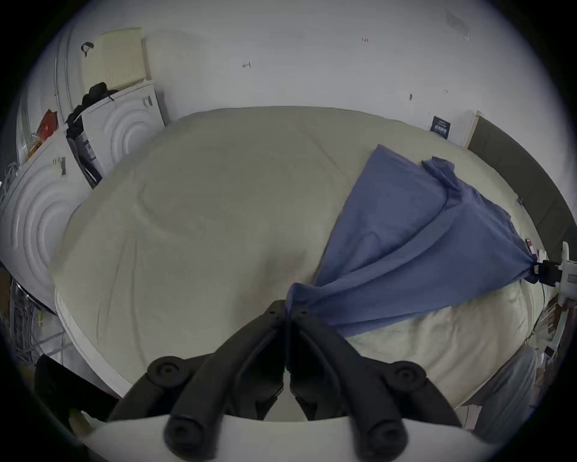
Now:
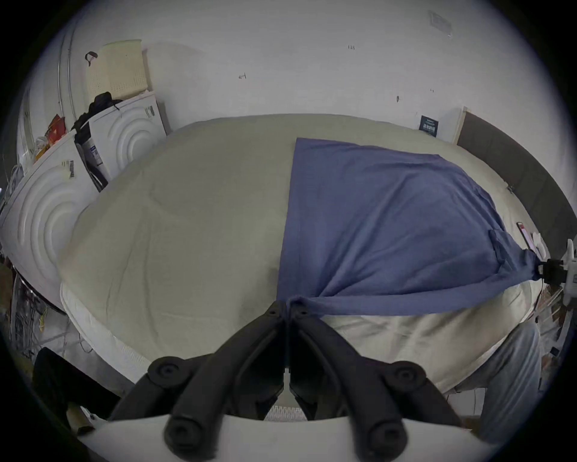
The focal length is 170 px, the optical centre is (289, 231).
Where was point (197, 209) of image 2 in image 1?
[189, 222]
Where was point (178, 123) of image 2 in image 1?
[178, 113]
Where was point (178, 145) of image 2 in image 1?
[174, 138]
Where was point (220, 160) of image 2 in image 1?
[217, 159]
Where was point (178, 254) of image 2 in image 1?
[166, 280]
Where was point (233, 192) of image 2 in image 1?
[231, 202]
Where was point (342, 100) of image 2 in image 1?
[352, 95]
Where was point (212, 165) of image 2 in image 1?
[208, 164]
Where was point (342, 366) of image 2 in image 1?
on the gripper
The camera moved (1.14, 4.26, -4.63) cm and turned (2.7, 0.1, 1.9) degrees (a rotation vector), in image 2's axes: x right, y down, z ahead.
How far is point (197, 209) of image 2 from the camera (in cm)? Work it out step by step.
In image 1: (189, 222)
Lens distortion: too large to triangulate
Depth by eye ≈ 28.0 cm
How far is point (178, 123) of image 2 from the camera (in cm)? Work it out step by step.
In image 1: (178, 113)
Lens distortion: too large to triangulate
Depth by eye ≈ 91.4 cm
